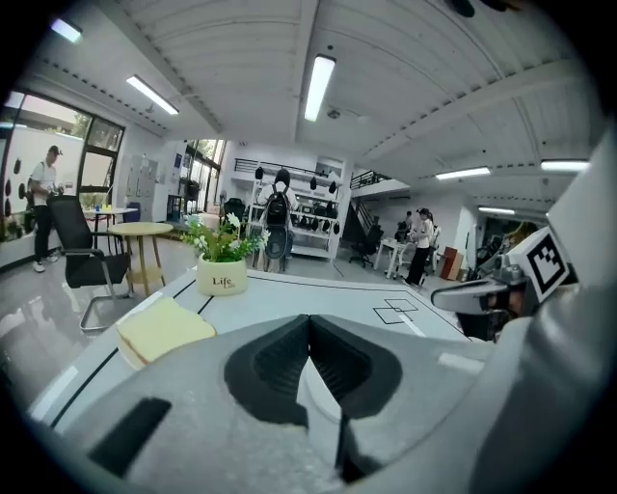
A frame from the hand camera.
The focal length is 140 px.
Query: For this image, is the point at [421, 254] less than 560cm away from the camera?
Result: Yes
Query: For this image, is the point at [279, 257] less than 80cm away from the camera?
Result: No
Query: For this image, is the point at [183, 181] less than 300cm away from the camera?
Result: No
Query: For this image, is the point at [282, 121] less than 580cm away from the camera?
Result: Yes
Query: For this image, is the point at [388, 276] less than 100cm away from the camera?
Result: No
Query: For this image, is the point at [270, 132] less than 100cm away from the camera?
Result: No
